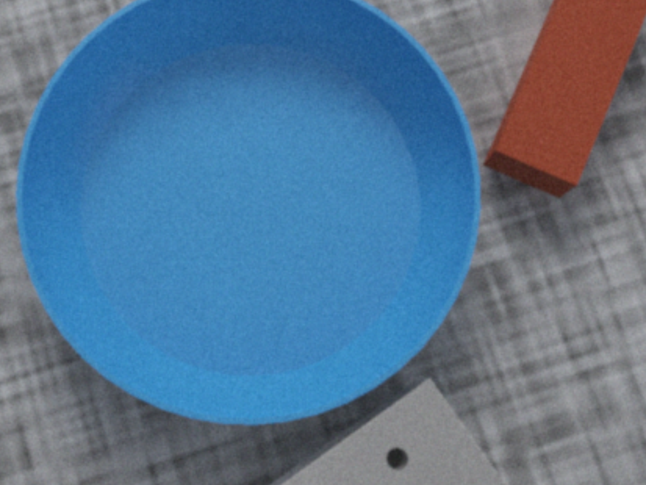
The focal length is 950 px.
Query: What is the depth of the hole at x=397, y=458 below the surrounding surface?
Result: Roughly 0.3 inches.
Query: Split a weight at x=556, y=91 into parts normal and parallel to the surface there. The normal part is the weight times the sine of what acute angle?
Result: Roughly 90°.
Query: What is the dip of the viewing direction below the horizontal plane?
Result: Roughly 80°.
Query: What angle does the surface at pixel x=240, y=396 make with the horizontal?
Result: Roughly 57°.
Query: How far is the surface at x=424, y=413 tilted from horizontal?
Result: Roughly 0°.
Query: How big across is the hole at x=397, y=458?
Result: Roughly 0.2 inches.
